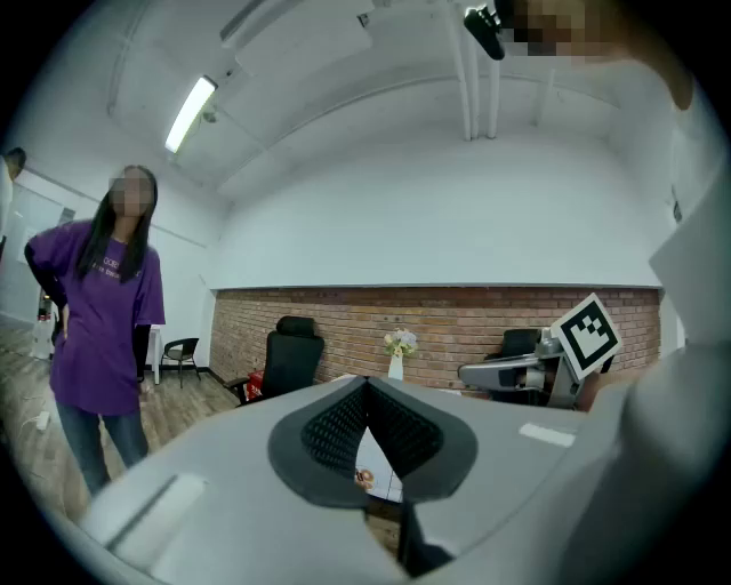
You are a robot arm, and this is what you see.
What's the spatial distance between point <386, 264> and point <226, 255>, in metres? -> About 2.582 m.
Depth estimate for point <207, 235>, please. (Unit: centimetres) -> Roughly 227.5 cm from the viewpoint.
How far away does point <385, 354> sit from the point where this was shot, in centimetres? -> 117.1 cm.
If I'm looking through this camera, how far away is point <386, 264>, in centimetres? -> About 116.6 cm.
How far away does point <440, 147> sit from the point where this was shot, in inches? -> It's about 47.2 in away.
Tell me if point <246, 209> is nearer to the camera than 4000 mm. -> yes
